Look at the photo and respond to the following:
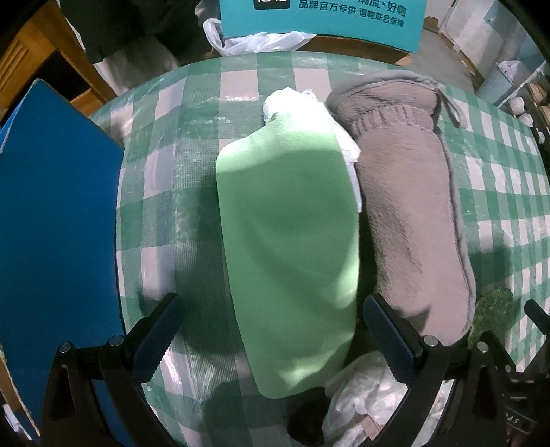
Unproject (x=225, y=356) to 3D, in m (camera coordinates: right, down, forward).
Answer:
(-0.031, 0.082, 0.113)

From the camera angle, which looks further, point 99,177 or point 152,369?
point 99,177

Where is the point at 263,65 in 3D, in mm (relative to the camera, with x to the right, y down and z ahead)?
(-10, -133, 145)

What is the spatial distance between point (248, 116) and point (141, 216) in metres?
0.104

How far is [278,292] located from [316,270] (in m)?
0.025

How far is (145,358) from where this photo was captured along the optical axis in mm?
60

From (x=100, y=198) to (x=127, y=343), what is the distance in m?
0.115

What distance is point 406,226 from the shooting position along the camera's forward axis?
0.092 m

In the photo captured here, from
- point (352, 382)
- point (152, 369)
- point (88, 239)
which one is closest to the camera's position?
point (152, 369)

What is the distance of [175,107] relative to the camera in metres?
0.139

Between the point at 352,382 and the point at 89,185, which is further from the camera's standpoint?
the point at 89,185

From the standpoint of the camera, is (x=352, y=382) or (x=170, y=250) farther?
(x=170, y=250)

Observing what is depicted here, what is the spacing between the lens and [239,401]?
0.107 meters

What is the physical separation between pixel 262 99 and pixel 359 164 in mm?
92

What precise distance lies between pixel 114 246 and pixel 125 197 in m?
0.039

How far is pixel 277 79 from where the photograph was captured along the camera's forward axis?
14.6 centimetres

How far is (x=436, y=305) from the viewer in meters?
0.097

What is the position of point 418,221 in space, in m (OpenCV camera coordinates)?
(0.072, -0.001, 0.091)

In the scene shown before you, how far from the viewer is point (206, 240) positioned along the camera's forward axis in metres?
0.125

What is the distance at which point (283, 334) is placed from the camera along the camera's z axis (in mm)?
113

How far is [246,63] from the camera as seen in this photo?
5.70 inches

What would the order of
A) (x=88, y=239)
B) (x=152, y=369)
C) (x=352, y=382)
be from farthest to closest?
(x=88, y=239) > (x=352, y=382) > (x=152, y=369)

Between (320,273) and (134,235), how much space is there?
0.126 metres
